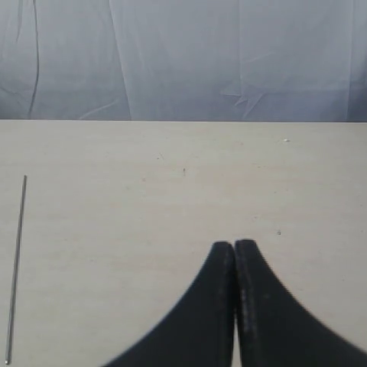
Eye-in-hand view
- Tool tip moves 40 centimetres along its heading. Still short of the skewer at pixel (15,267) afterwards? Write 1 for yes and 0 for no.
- 0
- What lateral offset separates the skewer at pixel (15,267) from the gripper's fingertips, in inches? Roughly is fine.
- 9 inches to the left.
